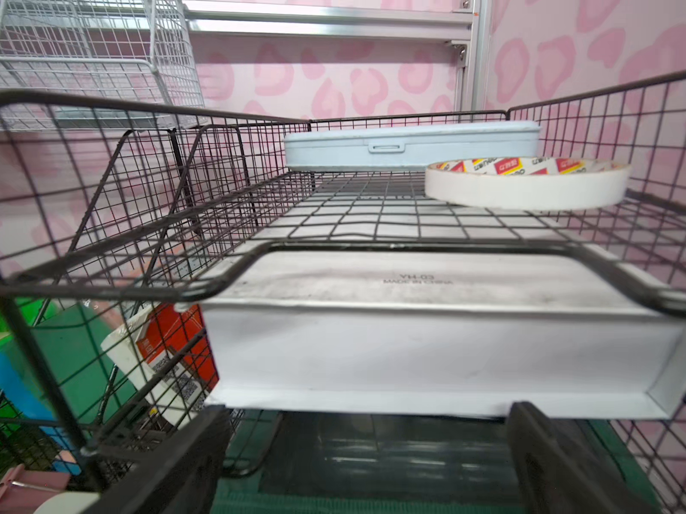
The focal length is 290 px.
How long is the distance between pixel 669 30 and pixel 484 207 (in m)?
0.238

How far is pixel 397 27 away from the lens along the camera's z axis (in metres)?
0.432

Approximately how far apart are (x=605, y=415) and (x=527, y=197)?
0.104 m

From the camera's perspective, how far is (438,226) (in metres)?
0.147

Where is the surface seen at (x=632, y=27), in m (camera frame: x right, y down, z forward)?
(0.262, -0.193, 0.242)

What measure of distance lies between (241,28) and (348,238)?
0.431m

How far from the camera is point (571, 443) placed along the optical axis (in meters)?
0.069

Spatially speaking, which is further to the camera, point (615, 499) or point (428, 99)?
point (428, 99)

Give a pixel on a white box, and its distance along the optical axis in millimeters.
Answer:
[423, 356], 103 millimeters

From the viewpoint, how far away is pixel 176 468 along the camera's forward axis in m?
0.076

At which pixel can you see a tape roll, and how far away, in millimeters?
(526, 191), 155 millimeters

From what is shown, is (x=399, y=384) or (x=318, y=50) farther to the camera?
(x=318, y=50)

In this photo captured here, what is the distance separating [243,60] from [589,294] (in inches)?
20.69

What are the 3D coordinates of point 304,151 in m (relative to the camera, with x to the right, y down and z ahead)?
(-0.036, -0.096, 0.284)

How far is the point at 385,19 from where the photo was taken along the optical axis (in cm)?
42.5

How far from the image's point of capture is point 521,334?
0.095 m

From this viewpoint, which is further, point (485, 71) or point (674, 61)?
point (485, 71)

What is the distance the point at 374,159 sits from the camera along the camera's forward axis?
10.59 inches

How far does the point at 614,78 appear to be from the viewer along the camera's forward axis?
0.852ft
